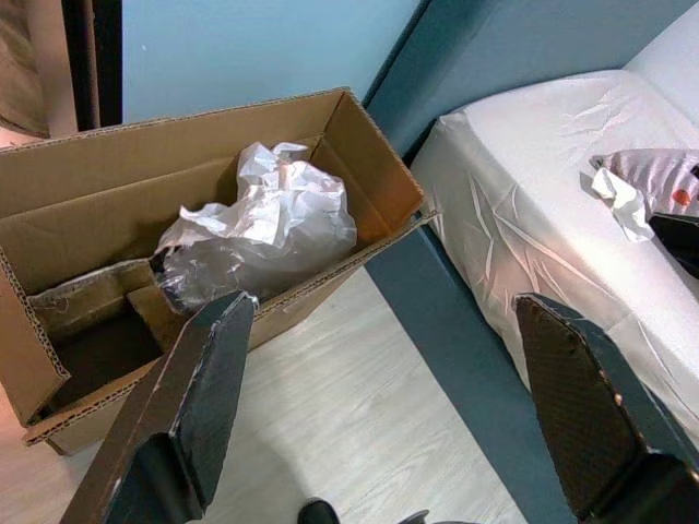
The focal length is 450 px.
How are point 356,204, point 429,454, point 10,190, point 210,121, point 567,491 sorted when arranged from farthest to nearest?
point 429,454 → point 356,204 → point 210,121 → point 10,190 → point 567,491

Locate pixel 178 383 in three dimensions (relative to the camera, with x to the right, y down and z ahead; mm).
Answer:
(-28, 20, 72)

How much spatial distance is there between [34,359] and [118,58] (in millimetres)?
293

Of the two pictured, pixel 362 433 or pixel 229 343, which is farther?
pixel 362 433

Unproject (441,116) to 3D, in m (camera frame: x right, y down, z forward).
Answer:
(0.143, -0.234, 0.712)

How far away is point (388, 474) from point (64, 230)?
641 mm

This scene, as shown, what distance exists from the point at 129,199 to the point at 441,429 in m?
0.70

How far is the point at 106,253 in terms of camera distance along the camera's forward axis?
49.8 cm

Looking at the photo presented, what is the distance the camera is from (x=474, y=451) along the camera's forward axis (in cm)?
88.3

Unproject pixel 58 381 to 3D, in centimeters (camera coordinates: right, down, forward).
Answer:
(-18.4, 7.5, 27.6)

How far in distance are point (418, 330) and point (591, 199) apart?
14.76 inches

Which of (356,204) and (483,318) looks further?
(483,318)

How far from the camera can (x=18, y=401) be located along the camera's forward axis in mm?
301

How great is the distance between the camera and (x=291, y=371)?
777mm

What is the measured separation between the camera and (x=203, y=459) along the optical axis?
7.6cm

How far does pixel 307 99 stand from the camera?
0.50 metres

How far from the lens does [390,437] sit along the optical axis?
2.675 feet

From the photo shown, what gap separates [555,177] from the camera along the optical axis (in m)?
0.68

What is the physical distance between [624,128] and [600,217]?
0.36 metres

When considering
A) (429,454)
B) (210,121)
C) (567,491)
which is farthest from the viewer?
(429,454)

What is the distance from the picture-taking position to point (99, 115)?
0.46 meters

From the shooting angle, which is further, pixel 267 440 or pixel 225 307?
pixel 267 440
